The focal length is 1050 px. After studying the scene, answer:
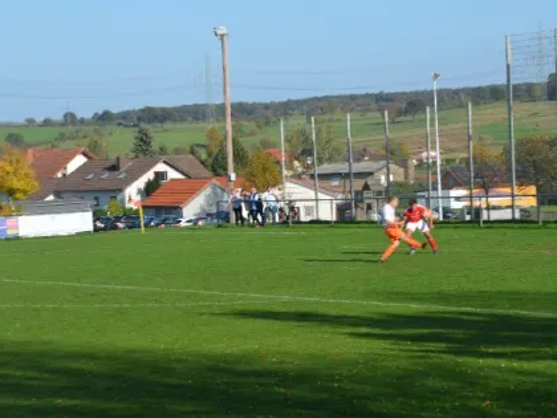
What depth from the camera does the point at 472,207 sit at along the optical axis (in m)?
42.9

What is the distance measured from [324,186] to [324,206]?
1409cm

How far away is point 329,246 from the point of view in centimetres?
3236

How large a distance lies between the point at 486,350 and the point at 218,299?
870 cm

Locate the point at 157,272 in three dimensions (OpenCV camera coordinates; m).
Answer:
(-3.12, 1.64, 27.05)

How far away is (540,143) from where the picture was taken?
41928 mm

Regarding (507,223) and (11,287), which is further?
(507,223)

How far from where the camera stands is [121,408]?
10585 millimetres

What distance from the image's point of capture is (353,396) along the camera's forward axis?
1036 cm

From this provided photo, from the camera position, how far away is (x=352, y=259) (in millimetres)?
27095

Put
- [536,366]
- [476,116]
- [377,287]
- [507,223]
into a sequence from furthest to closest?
[476,116]
[507,223]
[377,287]
[536,366]

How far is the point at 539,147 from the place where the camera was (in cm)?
4171

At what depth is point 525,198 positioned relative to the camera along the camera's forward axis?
41129 mm

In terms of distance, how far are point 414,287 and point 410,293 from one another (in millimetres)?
999

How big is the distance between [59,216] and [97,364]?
40349 millimetres

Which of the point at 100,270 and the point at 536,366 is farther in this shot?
the point at 100,270

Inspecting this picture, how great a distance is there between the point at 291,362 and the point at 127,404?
258 cm

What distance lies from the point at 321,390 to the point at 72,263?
22.4m

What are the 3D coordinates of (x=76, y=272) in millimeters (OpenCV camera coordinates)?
(-5517, 1739, 28766)

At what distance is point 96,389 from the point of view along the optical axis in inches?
465

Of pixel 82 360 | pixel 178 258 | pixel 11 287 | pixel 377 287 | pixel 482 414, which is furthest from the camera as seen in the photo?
pixel 178 258

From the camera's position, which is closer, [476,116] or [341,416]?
[341,416]

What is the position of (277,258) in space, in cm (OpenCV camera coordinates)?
(-2, 136, 2897)
